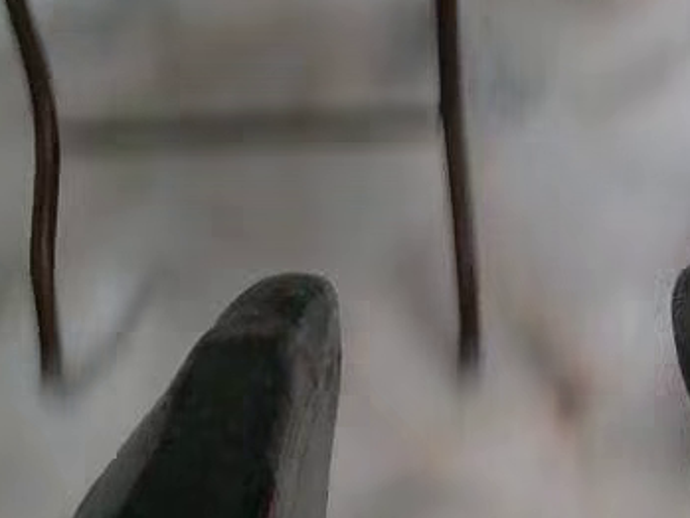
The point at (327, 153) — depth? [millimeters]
About 871 millimeters.
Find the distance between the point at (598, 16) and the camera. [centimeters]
It's 89.0 centimeters away.
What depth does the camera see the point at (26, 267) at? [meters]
Close to 0.884 meters.
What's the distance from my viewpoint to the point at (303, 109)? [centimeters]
Depth: 89.8 centimeters.
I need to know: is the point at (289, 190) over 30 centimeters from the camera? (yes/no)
Yes.
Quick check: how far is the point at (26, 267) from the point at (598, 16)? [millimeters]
~679 millimeters
